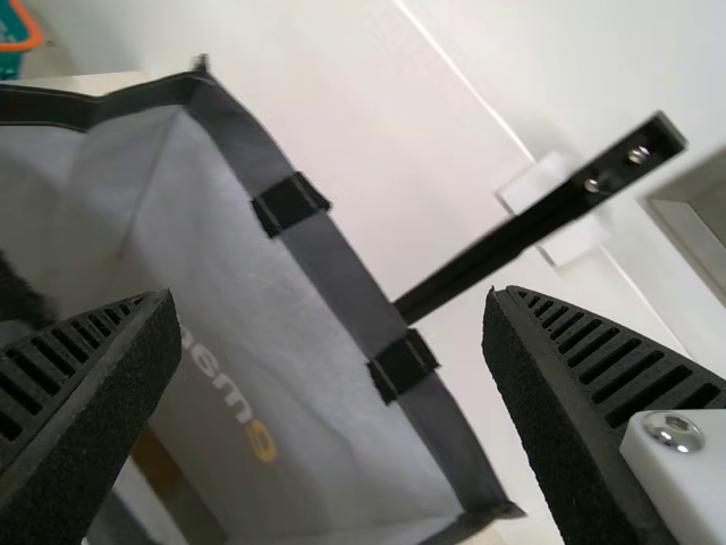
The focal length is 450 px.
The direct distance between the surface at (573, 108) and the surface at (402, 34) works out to 0.219 metres.
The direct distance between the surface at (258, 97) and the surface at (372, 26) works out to 0.207 metres.
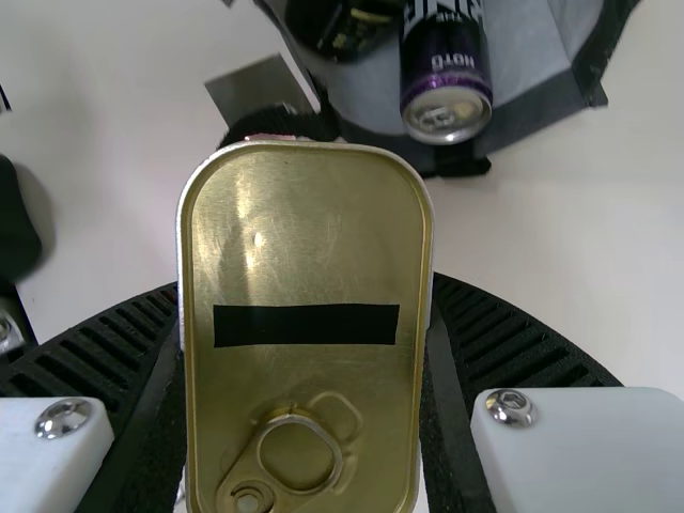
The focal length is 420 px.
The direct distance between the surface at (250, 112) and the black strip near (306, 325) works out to 0.239 metres.
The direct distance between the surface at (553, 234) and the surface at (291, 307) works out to 0.254 metres.
